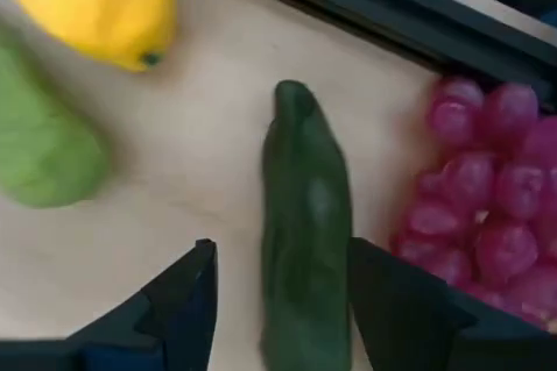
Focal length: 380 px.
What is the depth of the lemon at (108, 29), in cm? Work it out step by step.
Physical size ≈ 4.5 cm
Edges: (41, 29), (175, 29)
Size in the image = 175 - 41 = 134 px
Distance from the camera = focal length × physical size / size in the image = 380 × 4.5 / 134 = 12.8 cm
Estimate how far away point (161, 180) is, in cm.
16.9
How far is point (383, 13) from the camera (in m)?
0.15
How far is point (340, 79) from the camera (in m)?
0.16
